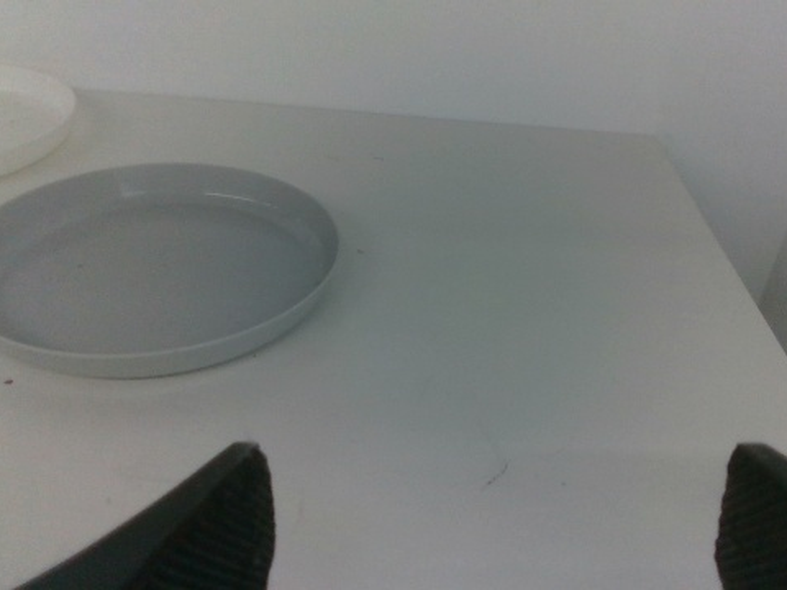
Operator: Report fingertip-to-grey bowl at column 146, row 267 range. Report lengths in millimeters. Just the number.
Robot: 335
